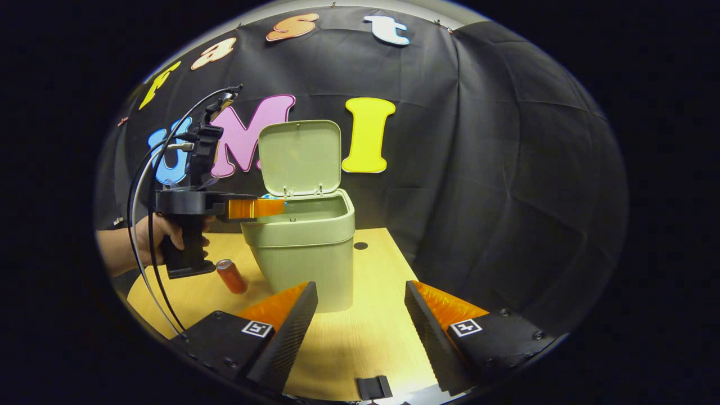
Question: Give the pixel coordinates of the pale wooden worktop. Not visible? Then just say "N/A".
Answer: column 371, row 332

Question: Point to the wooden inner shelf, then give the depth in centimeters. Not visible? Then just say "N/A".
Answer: N/A

Question: I need to know which is nearer the camera, the spot at column 360, row 123 or the spot at column 431, row 310.
Answer: the spot at column 431, row 310

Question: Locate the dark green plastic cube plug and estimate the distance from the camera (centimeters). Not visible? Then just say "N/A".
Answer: N/A

Question: Estimate the camera's range to the green garbage bin. Not visible? Then just say "N/A".
Answer: approximately 29.2 centimeters

